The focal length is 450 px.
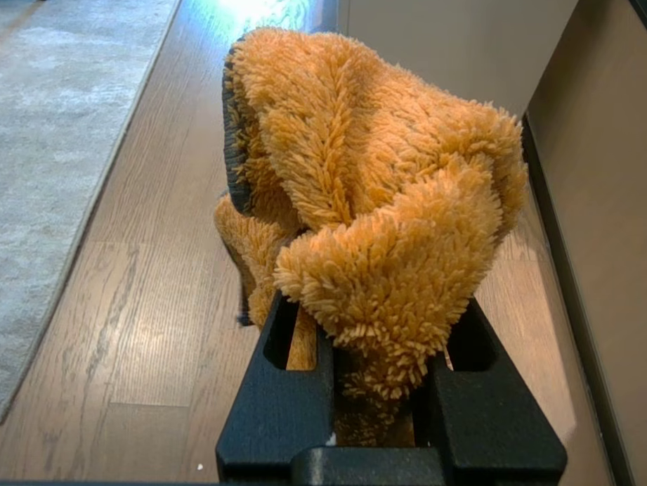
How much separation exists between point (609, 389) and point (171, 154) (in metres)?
0.950

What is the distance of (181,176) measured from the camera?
0.968m

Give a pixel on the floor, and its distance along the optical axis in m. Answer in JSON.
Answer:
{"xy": [158, 307], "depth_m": 0.800}

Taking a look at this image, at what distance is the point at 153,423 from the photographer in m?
0.691

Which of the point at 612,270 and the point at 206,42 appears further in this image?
the point at 206,42

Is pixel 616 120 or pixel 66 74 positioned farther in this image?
pixel 66 74

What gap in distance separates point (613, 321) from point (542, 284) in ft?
0.650

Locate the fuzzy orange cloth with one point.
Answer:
[368,167]

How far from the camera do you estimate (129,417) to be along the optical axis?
27.38 inches

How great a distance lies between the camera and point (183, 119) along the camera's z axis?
1.064 metres

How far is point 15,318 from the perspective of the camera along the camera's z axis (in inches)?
30.33

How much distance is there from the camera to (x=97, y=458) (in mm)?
660

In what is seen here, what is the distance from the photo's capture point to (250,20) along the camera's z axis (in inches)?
51.52

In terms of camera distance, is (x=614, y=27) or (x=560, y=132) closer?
(x=614, y=27)

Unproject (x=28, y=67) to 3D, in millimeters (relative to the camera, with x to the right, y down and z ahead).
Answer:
(-766, -453, 1143)

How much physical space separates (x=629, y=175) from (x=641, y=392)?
310 millimetres

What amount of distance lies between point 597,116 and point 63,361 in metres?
0.983

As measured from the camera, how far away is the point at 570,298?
0.795 m

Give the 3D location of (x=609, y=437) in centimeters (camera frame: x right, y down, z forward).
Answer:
(43.0, 29.3, 66.2)
